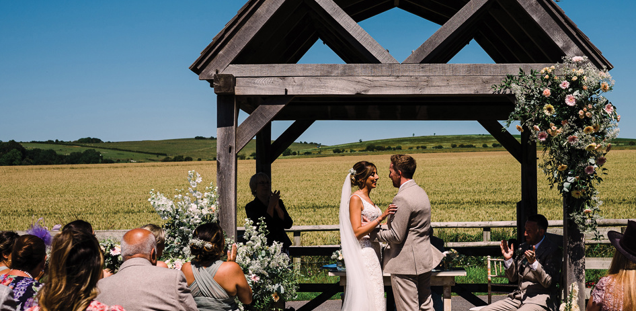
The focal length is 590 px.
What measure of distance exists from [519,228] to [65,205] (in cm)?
2538

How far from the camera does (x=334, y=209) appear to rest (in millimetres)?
24284

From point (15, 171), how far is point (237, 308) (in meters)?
48.3

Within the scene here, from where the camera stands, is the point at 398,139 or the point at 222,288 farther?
the point at 398,139

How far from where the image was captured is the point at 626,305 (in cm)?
343

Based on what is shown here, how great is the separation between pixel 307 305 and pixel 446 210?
16.6 metres

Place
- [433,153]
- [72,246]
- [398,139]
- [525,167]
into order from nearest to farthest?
[72,246], [525,167], [433,153], [398,139]

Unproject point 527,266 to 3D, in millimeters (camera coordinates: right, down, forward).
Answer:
(2254, 1194, 6169)

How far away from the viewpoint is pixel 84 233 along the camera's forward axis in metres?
3.06

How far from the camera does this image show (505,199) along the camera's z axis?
2630cm

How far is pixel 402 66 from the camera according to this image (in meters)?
6.30

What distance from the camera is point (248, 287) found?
17.0ft

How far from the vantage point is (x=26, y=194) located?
34061mm

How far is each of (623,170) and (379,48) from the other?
3674cm

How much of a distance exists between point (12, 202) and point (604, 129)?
31.1 meters

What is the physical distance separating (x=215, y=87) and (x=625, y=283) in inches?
179

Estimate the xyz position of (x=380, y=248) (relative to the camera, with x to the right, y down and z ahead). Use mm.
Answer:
(687, 1015, 6371)

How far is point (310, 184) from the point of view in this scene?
113ft

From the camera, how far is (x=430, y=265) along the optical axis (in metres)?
6.08

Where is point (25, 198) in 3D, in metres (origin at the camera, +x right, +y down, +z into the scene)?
(-15.22, 2.26, 32.49)

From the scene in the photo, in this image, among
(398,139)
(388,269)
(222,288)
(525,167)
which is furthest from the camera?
(398,139)

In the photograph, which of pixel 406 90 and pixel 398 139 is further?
pixel 398 139

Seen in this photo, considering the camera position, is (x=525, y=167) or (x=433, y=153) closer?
(x=525, y=167)
